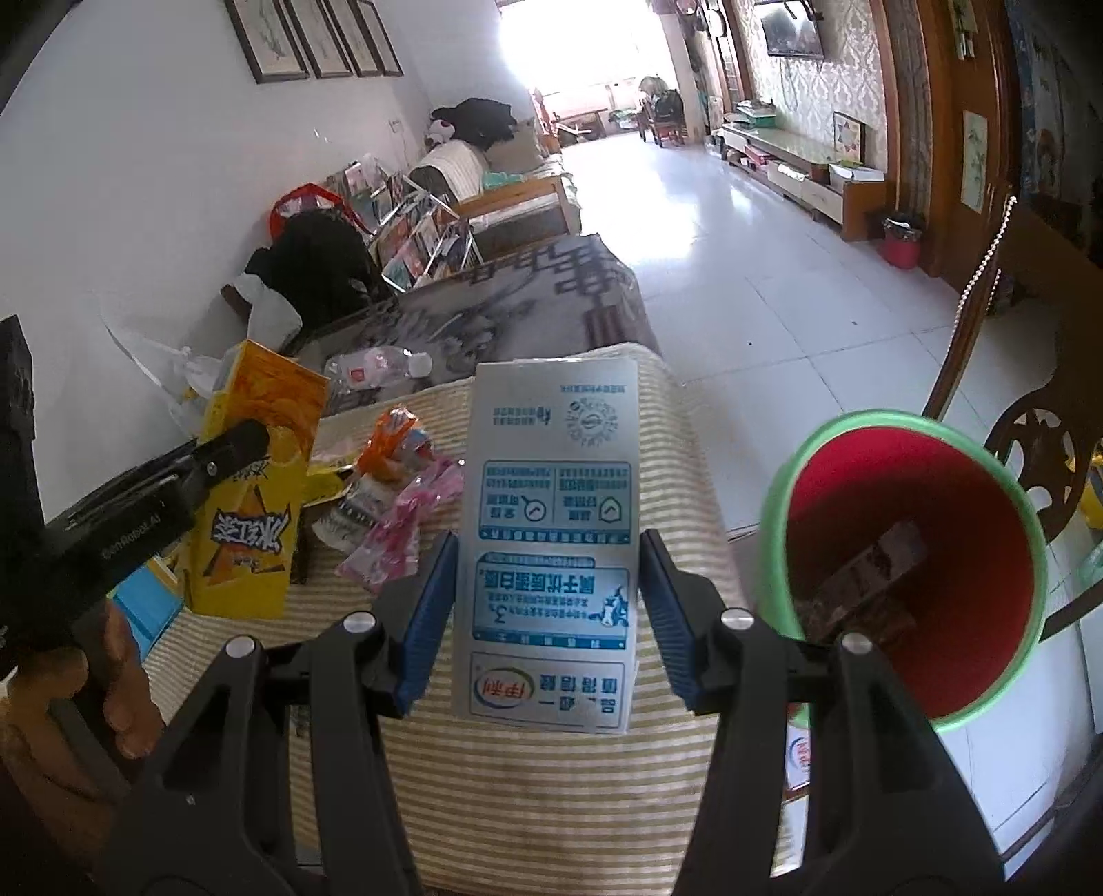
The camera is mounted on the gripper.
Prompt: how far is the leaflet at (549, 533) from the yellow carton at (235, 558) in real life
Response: 0.154 m.

